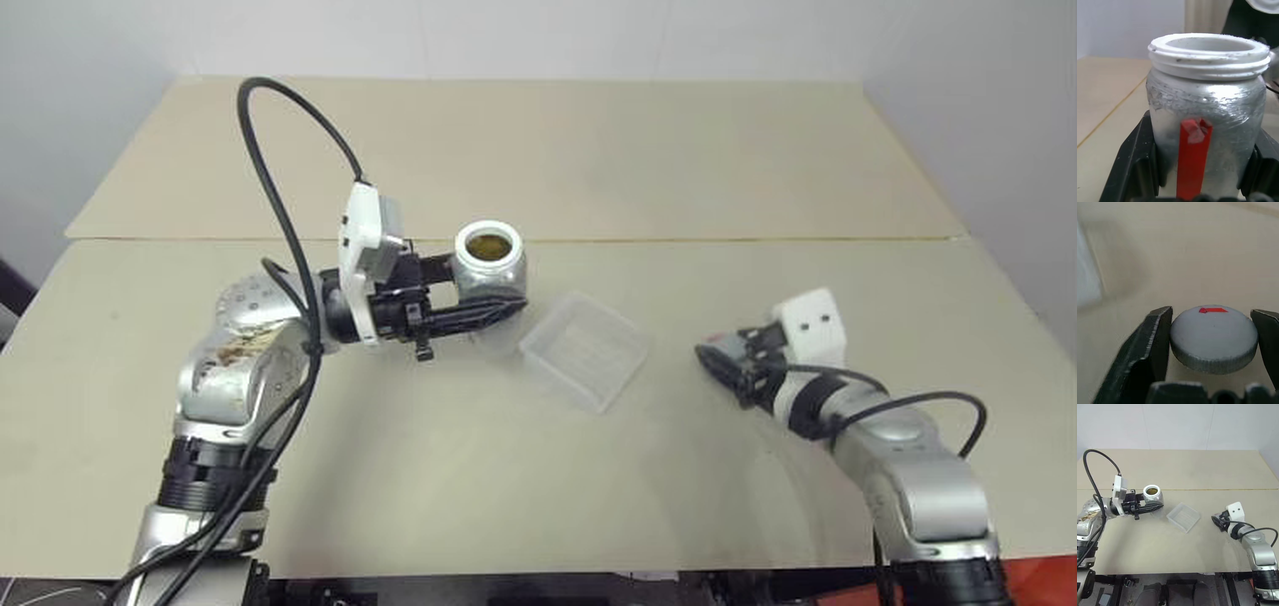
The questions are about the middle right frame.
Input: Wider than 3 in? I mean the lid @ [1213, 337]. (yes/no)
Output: No
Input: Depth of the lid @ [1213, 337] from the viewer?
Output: The distance between the lens and the lid @ [1213, 337] is 3.1 in.
